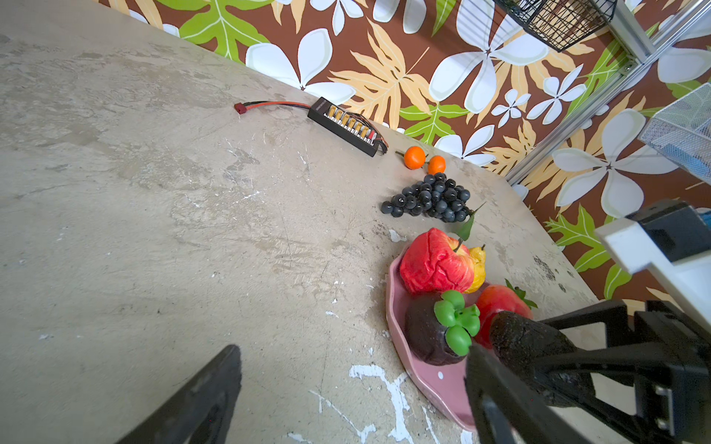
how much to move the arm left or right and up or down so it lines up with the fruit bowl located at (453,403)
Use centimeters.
The planar move that aligns the end effector with the fruit bowl located at (453,403) is 9.1cm right and 15.6cm down.

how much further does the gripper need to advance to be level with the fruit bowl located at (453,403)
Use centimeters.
For the fingertips to be even with the fruit bowl located at (453,403), the arm must advance 7.0cm.

